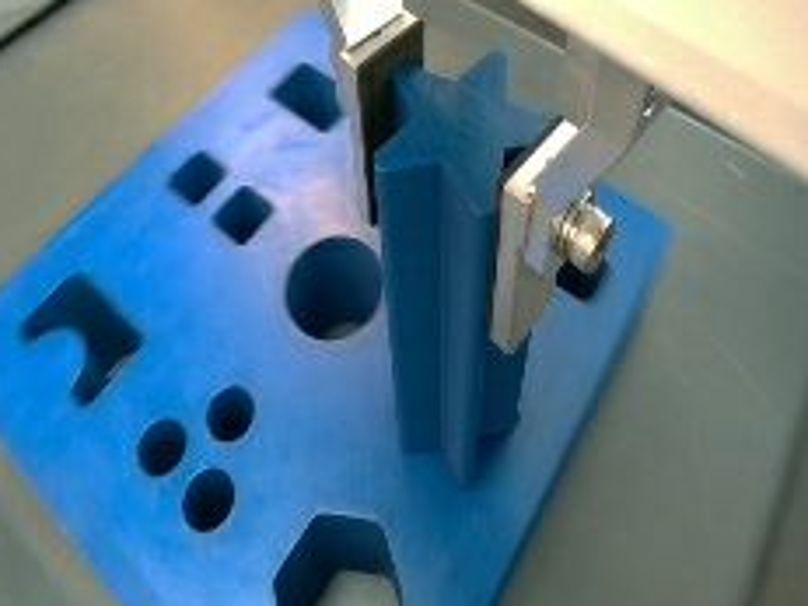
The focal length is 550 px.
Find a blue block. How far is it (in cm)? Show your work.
Location: (194, 376)
Opposite edges: (37, 257), (519, 541)
Size in the image = √((519 − 37)² + (541 − 257)²) = 559 px
Actual size ≈ 23.0 cm
Distance = focal length × actual size ÷ size in the image = 550 × 23.0 ÷ 559 = 22.6 cm
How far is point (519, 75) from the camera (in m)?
0.371
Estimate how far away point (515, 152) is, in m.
0.119
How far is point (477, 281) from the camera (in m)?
0.122
